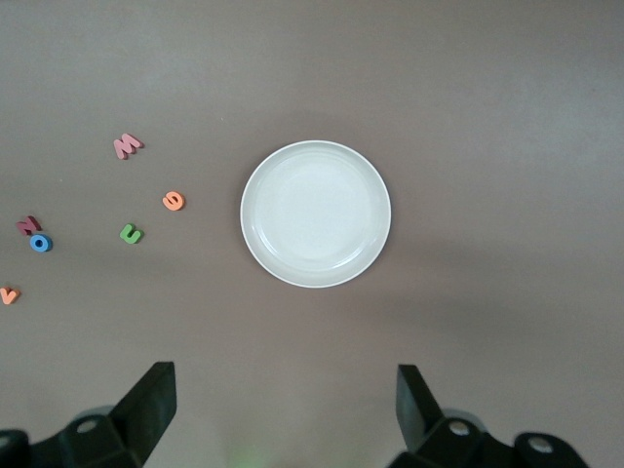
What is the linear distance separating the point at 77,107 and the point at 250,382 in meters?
0.462

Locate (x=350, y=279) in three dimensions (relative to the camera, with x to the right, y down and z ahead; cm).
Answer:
(5.0, 6.1, 52.3)

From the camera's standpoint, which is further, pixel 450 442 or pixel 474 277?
pixel 474 277

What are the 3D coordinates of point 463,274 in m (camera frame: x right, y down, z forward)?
(0.214, 0.056, 0.540)

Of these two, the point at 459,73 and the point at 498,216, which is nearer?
the point at 459,73

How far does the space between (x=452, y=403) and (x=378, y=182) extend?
1.220 ft

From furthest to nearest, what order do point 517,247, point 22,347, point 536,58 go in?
point 22,347, point 517,247, point 536,58

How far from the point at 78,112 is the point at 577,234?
0.701 metres

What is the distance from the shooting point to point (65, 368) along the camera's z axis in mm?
589

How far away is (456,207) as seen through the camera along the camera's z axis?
1.696 ft

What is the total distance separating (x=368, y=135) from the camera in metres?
0.496

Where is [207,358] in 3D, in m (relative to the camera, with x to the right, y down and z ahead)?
(-0.165, 0.189, 0.580)

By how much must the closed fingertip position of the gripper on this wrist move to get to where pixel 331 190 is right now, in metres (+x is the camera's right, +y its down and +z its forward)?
(0.034, -0.120, 0.342)

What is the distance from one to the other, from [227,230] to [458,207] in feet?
1.056

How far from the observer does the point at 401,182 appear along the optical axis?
20.09 inches

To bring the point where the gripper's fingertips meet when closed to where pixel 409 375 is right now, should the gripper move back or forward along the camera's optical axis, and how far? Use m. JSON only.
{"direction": "back", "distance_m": 0.030}

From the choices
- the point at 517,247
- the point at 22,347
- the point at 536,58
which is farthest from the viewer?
the point at 22,347

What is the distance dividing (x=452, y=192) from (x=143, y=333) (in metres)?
0.498

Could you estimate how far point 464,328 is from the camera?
1.836 ft

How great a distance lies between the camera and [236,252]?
0.538 metres

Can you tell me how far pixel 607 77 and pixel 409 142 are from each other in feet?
0.856

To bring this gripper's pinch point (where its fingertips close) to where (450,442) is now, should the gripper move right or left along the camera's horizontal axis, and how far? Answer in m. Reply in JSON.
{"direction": "right", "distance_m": 0.047}

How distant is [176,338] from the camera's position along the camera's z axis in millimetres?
573

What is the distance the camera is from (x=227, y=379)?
588 millimetres

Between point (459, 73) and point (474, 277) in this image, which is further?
point (474, 277)

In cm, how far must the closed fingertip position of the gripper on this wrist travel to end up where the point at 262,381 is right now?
46.1

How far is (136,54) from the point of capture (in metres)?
0.477
